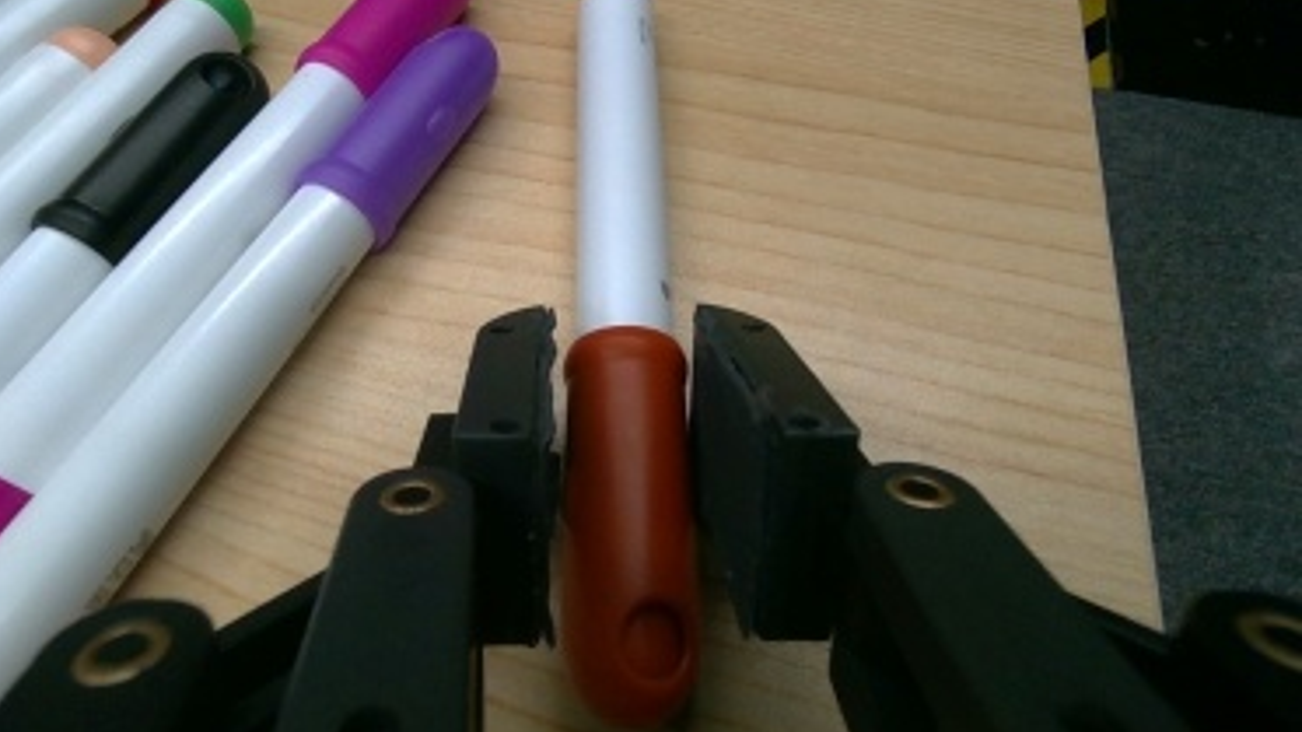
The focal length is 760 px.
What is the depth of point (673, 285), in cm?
13.1
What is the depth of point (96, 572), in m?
0.10
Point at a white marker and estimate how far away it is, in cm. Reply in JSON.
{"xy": [5, 453], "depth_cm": 9.8}
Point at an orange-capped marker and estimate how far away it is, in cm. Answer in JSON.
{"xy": [628, 579], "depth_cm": 7.7}
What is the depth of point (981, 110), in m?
0.15
